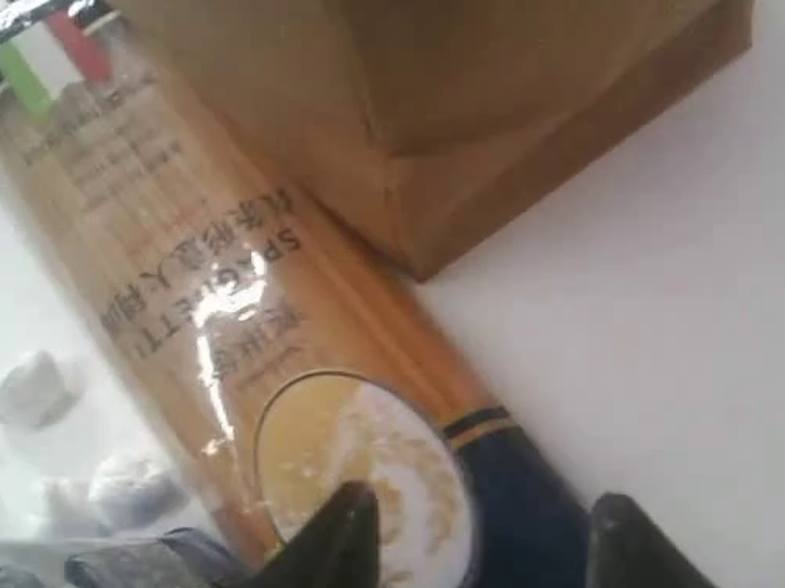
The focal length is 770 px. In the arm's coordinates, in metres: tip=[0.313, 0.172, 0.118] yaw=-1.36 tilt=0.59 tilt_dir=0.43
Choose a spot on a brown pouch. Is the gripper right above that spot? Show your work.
Brown pouch: at (428, 117)
Spot straight below the gripper: (526, 533)
Error right in the image ≈ -0.019 m
Error up in the image ≈ 0.094 m
Image right, in the arm's axes = (cos(yaw), sin(yaw)) = (cos(-1.36), sin(-1.36)) = (0.209, -0.978)
Image up, in the arm's axes = (-sin(yaw), cos(yaw)) = (0.978, 0.209)
Move = error right × image right + error up × image up = -0.019 × (0.209, -0.978) + 0.094 × (0.978, 0.209) = (0.088, 0.038) m
New position = tip + move = (0.313, 0.172) + (0.088, 0.038) = (0.401, 0.210) m
Length of the move = √(0.088² + 0.038²) = 0.096 m
Lined up (within 0.02 m)? 0.096 ≥ 0.02, so no
